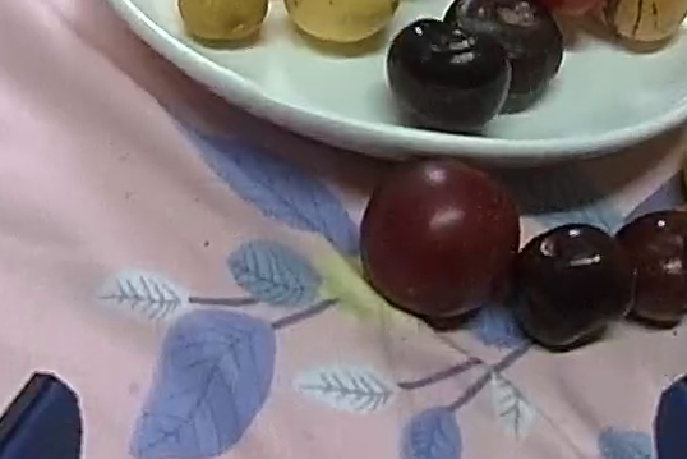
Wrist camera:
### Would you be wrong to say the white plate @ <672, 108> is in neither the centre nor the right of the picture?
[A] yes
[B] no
[A]

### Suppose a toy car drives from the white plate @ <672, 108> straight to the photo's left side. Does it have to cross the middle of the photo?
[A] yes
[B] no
[A]

